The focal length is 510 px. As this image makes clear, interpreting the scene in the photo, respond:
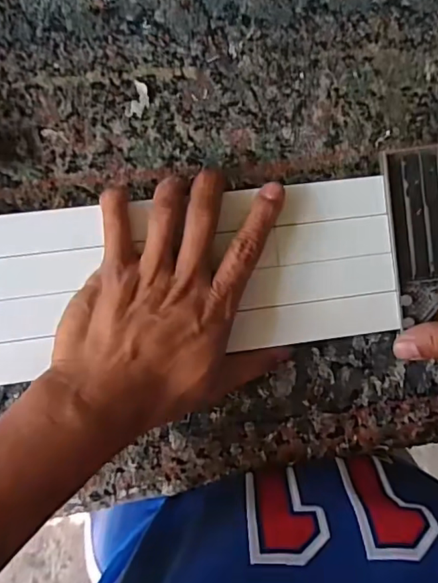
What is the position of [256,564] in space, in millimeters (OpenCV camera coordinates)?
(20, 136, 267)

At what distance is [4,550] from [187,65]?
11.32 inches

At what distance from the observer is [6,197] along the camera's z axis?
33.3cm

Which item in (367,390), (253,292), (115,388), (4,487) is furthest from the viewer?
(367,390)

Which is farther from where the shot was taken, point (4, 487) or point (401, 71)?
point (401, 71)

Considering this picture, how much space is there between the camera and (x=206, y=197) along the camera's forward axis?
0.29 metres

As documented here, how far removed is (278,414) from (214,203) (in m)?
0.15

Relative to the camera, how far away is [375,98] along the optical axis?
0.33 meters

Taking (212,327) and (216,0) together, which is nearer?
(212,327)

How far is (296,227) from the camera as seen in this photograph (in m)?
0.32

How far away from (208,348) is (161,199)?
90mm

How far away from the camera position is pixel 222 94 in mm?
329

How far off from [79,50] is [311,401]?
0.28 meters

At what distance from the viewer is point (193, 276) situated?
29.1cm

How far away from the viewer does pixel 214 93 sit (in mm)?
329

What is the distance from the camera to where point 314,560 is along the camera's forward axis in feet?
0.88

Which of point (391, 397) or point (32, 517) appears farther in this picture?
point (391, 397)

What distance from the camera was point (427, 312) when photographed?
0.32m

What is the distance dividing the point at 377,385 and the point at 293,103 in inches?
7.97

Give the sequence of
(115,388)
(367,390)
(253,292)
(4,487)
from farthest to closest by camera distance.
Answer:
1. (367,390)
2. (253,292)
3. (115,388)
4. (4,487)

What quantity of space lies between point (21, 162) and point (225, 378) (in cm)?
18.9

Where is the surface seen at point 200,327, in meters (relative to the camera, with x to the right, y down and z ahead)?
(-0.009, 0.019, 0.287)

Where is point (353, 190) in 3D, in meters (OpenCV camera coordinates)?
(0.088, -0.066, 0.318)
